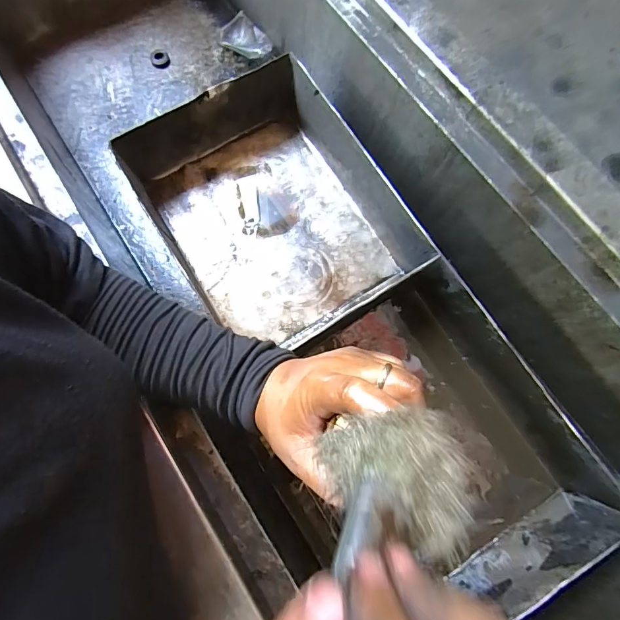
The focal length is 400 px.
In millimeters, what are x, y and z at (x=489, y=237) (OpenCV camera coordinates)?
(210, -89, 481)

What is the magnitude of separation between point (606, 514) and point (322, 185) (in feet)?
1.727

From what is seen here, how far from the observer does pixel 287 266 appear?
1.868ft

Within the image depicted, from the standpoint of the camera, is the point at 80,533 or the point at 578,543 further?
the point at 578,543

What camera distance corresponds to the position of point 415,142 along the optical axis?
493 millimetres

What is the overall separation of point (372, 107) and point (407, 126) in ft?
0.222

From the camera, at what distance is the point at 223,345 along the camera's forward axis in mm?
291

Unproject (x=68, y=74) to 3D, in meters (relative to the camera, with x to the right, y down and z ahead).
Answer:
(-0.416, -0.406, 0.622)

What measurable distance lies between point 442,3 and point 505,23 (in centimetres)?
7.4

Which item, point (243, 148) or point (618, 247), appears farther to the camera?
point (243, 148)

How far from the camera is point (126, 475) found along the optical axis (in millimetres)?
204

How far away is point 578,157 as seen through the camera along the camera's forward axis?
16.02 inches

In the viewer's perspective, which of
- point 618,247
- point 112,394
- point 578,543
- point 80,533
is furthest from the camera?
point 578,543

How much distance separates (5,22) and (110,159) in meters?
0.295

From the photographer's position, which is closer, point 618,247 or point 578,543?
point 618,247

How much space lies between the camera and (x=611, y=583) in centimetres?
43.1

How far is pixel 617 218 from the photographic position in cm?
39.7

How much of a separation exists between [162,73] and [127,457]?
0.665 m

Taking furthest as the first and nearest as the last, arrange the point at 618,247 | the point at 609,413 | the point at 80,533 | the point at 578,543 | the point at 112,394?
the point at 609,413
the point at 578,543
the point at 618,247
the point at 112,394
the point at 80,533

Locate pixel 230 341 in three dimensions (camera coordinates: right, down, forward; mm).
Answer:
(-61, 22, 295)

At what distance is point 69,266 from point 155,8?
0.671 meters

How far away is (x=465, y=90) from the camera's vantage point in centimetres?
42.0

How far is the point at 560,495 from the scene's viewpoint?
52.0cm
